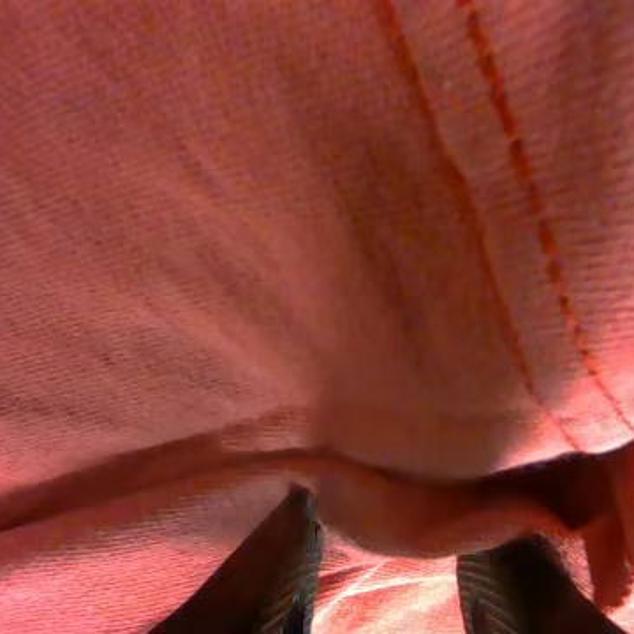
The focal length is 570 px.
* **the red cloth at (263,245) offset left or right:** 1.6 centimetres left
